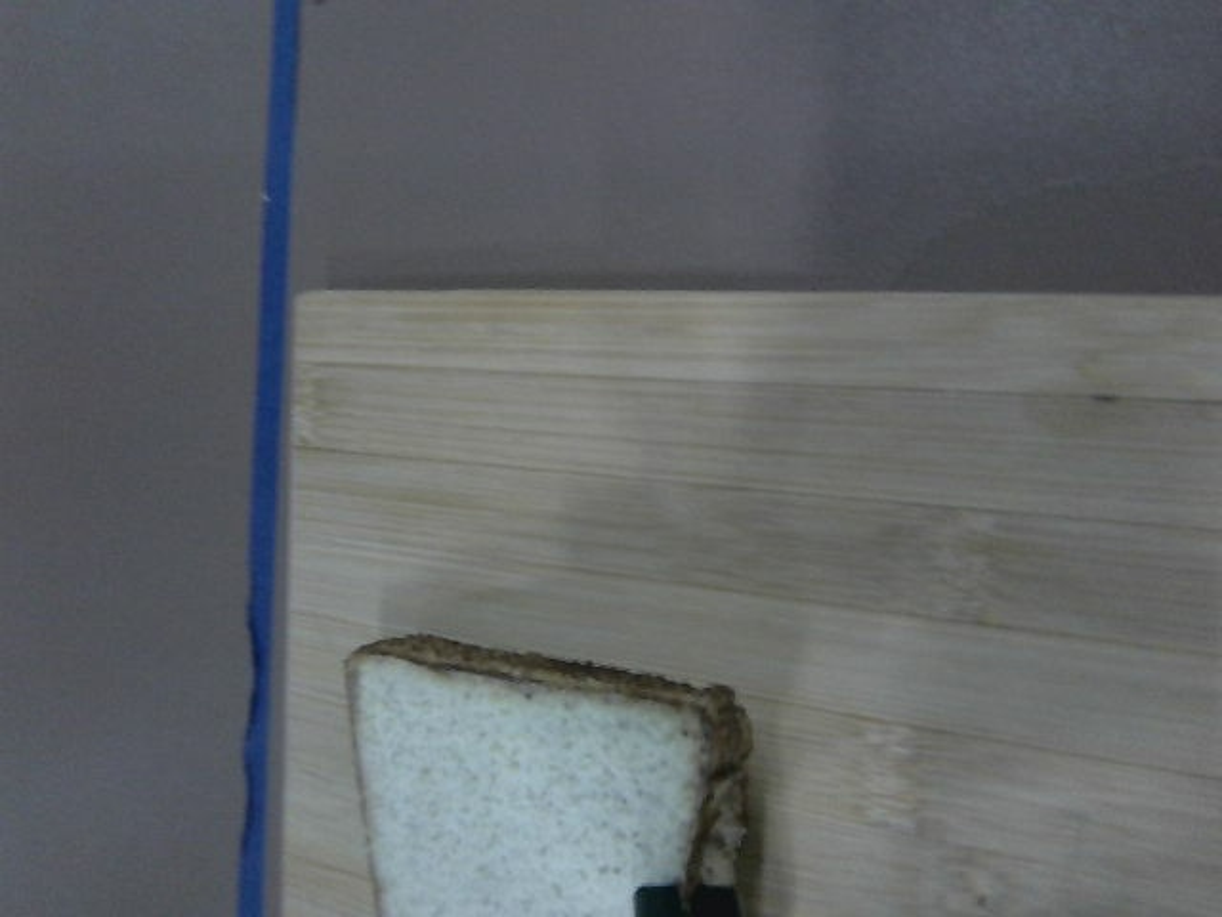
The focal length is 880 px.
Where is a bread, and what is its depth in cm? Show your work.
Location: (537, 784)
Edge pixels: (359, 775), (743, 775)
Size in the image = 743 - 359 = 384 px
Physical size ~ 7.6 cm
Distance = focal length * physical size / size in the image = 880 * 7.6 / 384 = 17.4 cm
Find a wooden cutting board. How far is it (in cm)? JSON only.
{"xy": [923, 520], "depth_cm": 17.8}
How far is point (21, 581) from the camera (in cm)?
30.2
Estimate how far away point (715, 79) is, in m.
0.207
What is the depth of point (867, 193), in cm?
19.4
